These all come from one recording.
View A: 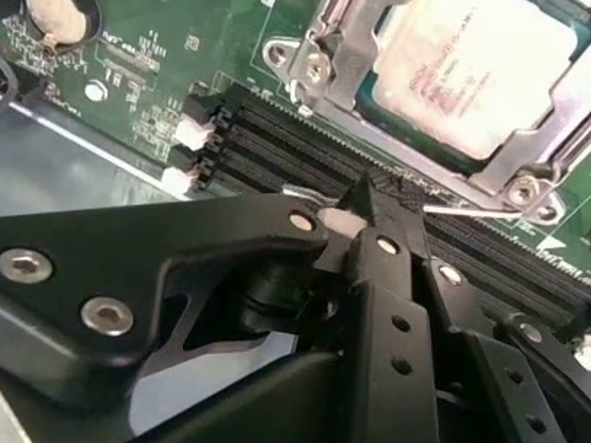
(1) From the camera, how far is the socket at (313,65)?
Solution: 16.3 cm
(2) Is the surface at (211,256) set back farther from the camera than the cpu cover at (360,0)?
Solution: No
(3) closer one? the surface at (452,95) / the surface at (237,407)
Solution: The surface at (237,407)
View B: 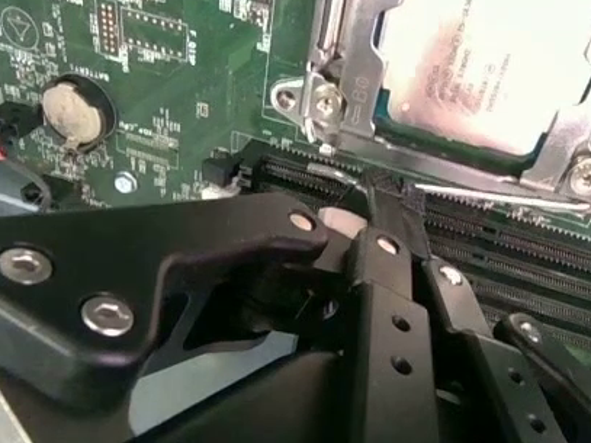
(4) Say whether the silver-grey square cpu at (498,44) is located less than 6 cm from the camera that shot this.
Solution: No
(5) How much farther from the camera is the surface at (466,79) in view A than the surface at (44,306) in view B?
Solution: 7.9 cm
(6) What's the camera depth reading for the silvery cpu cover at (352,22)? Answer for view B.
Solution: 13.7 cm
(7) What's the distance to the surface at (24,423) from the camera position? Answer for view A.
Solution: 6.6 cm
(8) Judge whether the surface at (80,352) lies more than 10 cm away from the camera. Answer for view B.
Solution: No
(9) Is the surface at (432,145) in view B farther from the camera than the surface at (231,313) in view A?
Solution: Yes
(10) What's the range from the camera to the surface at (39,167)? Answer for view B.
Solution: 21.0 cm
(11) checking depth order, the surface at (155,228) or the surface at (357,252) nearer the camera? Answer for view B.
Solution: The surface at (155,228)
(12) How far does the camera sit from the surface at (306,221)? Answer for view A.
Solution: 12.0 cm
